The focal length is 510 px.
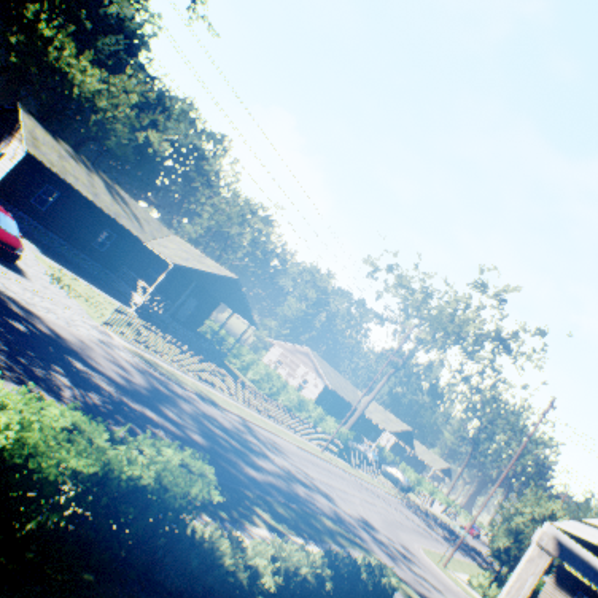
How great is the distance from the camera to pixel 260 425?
29591 mm

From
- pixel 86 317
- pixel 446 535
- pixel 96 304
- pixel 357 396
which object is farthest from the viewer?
pixel 357 396

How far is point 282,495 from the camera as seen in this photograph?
744 inches

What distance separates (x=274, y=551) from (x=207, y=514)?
7.10ft

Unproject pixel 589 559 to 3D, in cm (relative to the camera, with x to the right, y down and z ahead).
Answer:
(379, 340, 616)

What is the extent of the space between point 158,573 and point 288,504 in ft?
32.2

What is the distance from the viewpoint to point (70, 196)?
37.3 meters

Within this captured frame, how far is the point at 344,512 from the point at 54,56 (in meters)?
68.7

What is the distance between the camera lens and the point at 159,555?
8.29 metres

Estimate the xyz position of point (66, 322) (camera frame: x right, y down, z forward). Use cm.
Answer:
(-872, 93, 2076)

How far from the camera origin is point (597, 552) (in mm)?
5313

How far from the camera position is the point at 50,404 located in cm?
683

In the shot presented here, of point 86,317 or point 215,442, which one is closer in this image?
point 215,442

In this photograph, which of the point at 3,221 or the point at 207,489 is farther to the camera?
the point at 3,221

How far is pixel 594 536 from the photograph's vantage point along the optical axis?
4699 mm

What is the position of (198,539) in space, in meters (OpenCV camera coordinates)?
(-1.67, 4.15, 8.97)

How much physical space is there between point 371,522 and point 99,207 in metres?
27.6

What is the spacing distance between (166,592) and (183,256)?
3463 centimetres

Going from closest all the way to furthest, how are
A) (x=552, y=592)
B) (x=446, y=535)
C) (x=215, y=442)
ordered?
(x=215, y=442) → (x=552, y=592) → (x=446, y=535)

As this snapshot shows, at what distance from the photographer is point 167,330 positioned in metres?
40.8

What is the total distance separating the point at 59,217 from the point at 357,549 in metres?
30.3

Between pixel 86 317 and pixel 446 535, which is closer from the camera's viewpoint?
pixel 86 317

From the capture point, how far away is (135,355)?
23.7 metres
